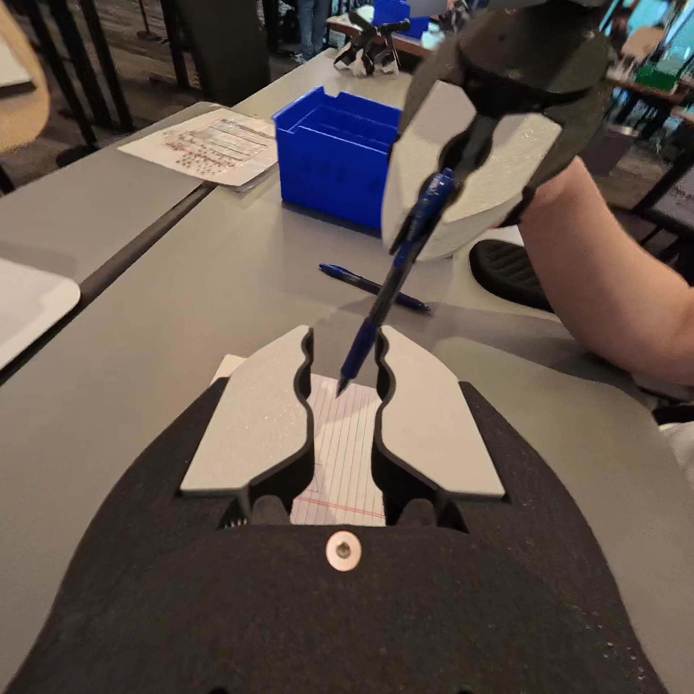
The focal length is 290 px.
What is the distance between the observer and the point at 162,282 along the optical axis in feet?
0.97

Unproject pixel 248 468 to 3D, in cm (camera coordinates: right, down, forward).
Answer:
(-2.2, 2.8, 6.6)

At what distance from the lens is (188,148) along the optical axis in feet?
1.56

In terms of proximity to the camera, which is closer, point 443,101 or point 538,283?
point 443,101

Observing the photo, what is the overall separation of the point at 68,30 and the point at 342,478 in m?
2.63

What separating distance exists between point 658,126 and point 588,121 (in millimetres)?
5831

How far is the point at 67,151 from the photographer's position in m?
1.52

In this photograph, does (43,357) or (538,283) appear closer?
(43,357)

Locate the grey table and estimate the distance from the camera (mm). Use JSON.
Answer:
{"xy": [210, 285], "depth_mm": 307}

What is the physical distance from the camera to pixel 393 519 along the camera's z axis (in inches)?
8.06

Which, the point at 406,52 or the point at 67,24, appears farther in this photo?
the point at 67,24

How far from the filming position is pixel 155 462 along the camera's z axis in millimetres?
67

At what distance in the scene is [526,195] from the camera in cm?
13.5

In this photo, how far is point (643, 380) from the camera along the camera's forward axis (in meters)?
0.49

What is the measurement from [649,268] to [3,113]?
1.644 feet

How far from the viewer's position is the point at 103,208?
34.9 centimetres

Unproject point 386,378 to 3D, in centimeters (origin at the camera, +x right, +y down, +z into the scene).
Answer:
(1.3, 1.1, 9.9)

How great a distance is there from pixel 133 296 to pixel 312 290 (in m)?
0.17
